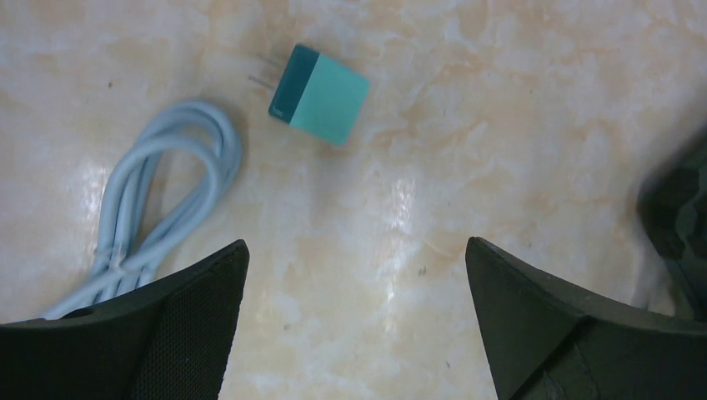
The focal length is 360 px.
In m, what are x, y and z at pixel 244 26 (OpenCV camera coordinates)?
(-0.064, -0.097, 0.200)

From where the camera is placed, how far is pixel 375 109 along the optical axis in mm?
225

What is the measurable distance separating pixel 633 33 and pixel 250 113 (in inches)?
10.57

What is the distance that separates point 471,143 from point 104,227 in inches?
8.90

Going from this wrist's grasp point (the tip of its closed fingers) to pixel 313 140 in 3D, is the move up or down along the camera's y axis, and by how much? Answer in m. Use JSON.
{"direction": "up", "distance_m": 0.056}

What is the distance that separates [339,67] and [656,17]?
0.237 metres

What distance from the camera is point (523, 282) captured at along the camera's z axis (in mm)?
99

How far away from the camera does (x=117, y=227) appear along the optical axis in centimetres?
19.5

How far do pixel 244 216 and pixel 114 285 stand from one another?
0.081 metres

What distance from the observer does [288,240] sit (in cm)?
23.1

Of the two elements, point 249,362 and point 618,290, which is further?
point 618,290

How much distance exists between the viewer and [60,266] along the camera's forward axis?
205 millimetres

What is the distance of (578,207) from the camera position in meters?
0.272

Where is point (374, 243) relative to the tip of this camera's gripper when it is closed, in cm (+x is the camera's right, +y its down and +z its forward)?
(1.0, 1.0, 9.4)

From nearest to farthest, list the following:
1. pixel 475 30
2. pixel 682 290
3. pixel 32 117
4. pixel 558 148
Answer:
pixel 32 117 < pixel 475 30 < pixel 558 148 < pixel 682 290

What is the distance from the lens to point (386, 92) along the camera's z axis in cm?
22.4

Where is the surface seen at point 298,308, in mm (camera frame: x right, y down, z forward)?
(-41, 73, 242)

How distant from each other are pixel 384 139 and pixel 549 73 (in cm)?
12.4

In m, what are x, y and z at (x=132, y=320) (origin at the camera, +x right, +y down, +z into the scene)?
(-0.046, 0.024, 0.071)

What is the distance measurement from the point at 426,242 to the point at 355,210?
56 millimetres

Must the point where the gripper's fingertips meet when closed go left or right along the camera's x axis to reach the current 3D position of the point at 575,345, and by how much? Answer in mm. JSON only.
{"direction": "right", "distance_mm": 45}

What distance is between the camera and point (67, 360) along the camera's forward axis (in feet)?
0.182

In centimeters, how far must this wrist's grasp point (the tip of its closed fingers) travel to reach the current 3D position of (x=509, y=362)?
6.8

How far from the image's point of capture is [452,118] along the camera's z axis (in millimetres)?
236

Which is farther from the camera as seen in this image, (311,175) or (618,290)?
(618,290)

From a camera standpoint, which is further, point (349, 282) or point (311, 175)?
point (349, 282)

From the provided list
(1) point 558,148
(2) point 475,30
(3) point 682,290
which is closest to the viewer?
(2) point 475,30
